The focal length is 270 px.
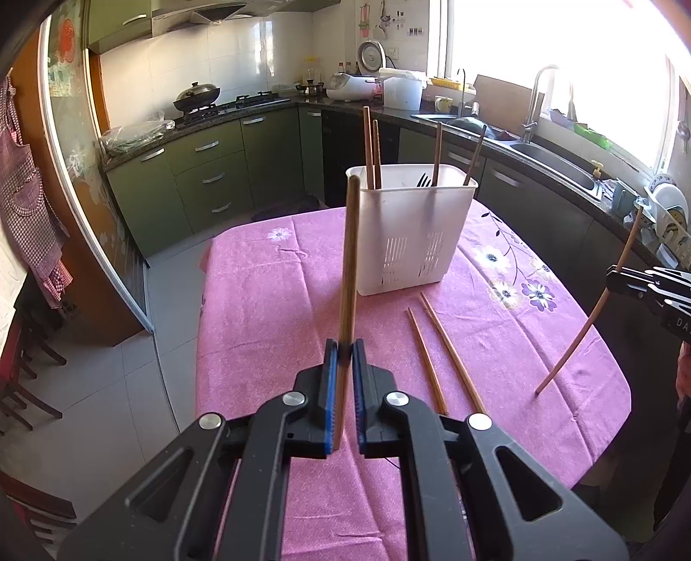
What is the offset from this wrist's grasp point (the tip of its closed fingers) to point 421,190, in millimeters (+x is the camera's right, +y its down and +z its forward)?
(79, -127, 116)

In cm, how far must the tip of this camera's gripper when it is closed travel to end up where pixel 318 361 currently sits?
16.7

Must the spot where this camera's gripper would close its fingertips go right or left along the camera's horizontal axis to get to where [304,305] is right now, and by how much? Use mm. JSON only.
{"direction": "left", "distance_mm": 51}

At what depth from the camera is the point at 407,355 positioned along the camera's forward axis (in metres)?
0.291

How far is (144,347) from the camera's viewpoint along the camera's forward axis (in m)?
1.061

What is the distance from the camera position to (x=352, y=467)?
0.205 m

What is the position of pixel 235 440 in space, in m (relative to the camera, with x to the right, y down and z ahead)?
(-0.032, 0.048, 0.065)

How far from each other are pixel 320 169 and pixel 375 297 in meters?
1.485

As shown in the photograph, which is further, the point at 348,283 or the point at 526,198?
the point at 526,198

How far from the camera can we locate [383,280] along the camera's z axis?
1.101 ft

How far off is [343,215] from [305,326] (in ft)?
0.841

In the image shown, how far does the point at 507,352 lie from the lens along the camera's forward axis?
284 millimetres

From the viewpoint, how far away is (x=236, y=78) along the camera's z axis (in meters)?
1.464

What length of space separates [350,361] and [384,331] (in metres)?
0.201

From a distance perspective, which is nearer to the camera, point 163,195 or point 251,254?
point 251,254

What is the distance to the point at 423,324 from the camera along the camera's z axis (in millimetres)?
322

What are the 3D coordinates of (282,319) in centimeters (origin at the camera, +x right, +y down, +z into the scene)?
(-7.6, 4.7, 32.8)

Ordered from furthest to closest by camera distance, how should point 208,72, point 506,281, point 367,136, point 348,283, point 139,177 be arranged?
point 208,72 → point 139,177 → point 506,281 → point 367,136 → point 348,283

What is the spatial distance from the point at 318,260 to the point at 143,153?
4.686 feet

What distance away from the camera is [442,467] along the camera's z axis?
2.02 inches

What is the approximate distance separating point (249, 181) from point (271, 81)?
3.124ft

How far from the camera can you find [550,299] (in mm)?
341

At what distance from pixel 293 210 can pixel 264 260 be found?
1.529 m

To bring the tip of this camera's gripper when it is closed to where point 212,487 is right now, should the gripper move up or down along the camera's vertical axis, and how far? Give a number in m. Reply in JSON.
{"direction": "down", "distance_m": 0.019}

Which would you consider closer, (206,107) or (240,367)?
(240,367)

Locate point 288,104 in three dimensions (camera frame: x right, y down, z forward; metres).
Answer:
(-0.351, -1.143, 1.399)

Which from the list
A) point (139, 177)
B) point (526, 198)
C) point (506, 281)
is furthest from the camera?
point (139, 177)
